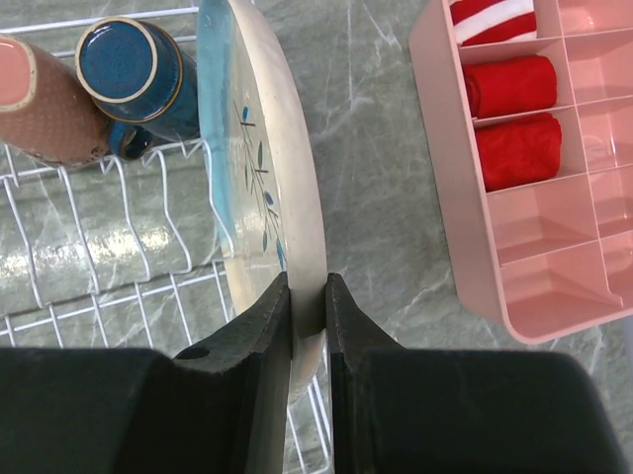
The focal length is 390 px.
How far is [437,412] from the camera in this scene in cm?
3.1

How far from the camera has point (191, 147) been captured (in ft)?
1.08

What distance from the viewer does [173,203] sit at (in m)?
0.33

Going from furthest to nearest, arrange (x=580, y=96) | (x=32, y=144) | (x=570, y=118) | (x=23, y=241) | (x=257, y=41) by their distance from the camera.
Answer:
(x=580, y=96) → (x=570, y=118) → (x=23, y=241) → (x=32, y=144) → (x=257, y=41)

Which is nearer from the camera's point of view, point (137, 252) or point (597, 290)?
point (137, 252)

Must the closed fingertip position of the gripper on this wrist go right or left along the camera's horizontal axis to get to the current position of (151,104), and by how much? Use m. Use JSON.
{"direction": "left", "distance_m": 0.099}

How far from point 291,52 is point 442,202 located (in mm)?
196

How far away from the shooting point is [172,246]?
327mm

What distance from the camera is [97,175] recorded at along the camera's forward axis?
31.6 cm

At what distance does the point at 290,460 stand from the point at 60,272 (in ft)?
0.83

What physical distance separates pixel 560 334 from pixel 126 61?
36.2 centimetres

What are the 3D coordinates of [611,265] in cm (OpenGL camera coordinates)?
(30.8, -3.2, -41.2)

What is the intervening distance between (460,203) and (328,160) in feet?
0.40

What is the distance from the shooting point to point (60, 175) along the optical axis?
309 millimetres

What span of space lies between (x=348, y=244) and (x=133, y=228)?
0.18 metres

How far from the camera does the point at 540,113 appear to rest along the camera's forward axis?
32.6cm

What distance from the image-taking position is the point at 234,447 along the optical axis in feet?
0.20

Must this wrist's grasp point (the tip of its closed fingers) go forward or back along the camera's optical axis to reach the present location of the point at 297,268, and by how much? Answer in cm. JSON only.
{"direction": "back", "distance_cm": 2.7}

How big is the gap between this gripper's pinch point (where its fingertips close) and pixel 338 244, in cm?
20.9

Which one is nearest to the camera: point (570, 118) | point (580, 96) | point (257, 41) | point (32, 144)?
point (257, 41)

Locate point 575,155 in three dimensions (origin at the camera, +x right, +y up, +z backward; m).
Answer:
(0.219, 0.069, -0.336)

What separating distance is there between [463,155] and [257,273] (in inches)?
7.27

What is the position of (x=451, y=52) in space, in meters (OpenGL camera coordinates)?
(0.097, 0.138, -0.293)

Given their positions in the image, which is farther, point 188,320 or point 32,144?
point 188,320

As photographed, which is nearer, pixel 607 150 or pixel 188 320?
pixel 188 320

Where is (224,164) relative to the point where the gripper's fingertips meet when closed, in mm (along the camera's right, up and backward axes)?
(-63, 67, -119)

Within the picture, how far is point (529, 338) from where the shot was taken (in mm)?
301
